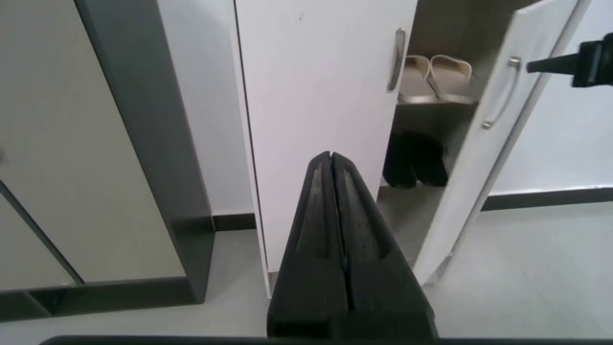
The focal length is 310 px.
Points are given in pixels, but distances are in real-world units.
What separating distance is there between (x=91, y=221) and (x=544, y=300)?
1.02 m

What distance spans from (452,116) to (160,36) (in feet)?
2.03

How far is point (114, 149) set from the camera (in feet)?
1.49

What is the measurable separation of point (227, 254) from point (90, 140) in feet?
1.64

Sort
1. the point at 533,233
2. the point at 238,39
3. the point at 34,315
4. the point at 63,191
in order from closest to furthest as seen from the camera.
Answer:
the point at 238,39, the point at 63,191, the point at 34,315, the point at 533,233

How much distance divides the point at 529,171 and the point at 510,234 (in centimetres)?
19.8

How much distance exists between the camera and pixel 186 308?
0.74 metres

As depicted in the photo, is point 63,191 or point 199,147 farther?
point 199,147

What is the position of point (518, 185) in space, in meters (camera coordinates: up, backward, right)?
(-0.028, -0.952, 0.660)

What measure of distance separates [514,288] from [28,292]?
1.12 m

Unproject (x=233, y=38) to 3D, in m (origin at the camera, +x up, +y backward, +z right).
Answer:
(0.168, -0.378, -0.088)

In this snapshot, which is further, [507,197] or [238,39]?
[507,197]

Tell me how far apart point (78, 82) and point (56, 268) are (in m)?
0.42

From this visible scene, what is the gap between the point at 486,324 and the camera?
28.50 inches

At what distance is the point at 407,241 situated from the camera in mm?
749

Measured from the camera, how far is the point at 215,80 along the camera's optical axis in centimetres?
65.3

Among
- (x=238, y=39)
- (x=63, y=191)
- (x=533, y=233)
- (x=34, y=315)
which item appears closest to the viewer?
(x=238, y=39)

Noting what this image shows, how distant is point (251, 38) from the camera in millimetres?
382

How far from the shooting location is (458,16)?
0.62 meters

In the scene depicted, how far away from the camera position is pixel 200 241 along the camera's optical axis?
76.1 cm

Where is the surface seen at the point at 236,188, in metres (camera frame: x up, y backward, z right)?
(-0.032, -0.839, -0.187)

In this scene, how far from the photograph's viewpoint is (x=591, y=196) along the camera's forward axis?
997 millimetres
